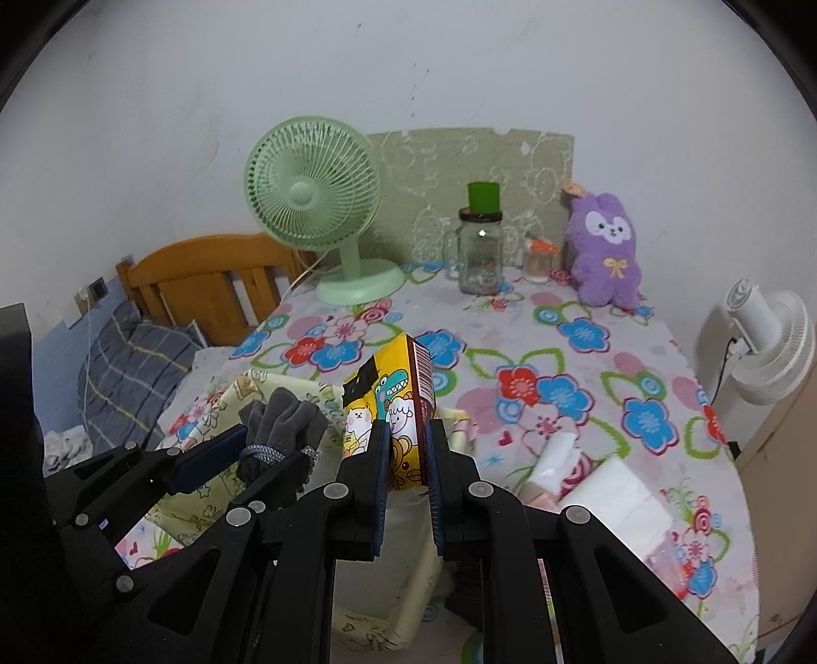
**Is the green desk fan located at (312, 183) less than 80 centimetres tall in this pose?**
yes

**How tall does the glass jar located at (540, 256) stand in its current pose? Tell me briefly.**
It stands 8.0 centimetres high.

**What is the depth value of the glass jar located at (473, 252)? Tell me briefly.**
That's 47.8 centimetres.

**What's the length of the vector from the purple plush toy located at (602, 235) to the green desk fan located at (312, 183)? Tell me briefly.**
Close to 46.7 centimetres.

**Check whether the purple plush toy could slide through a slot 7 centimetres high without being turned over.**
no

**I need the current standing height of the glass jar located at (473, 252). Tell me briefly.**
I'd say 13.0 centimetres.

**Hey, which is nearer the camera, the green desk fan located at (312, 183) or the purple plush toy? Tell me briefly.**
Looks like the green desk fan.

